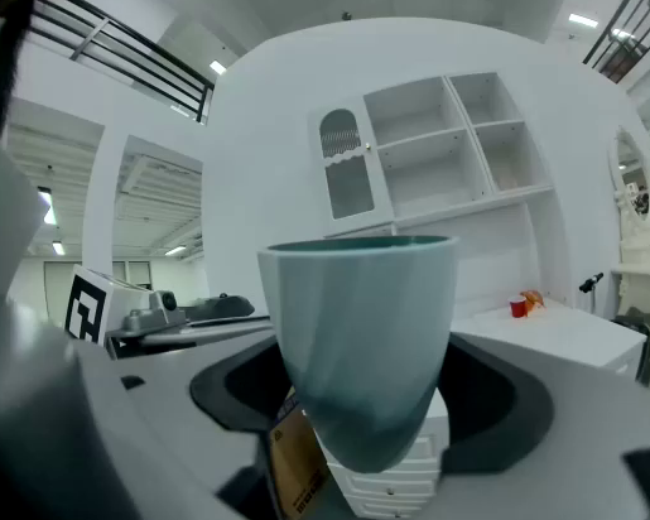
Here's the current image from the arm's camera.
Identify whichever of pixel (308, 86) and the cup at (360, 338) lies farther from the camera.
pixel (308, 86)
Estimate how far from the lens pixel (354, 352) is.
6.6 centimetres
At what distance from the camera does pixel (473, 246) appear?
74.4 centimetres
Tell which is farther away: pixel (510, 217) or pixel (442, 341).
pixel (510, 217)
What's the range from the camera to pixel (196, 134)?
160.1 centimetres
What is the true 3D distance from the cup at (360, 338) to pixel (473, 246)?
97.9 centimetres
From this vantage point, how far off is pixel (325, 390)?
7.9 centimetres
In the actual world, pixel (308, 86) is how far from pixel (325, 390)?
176.1 centimetres
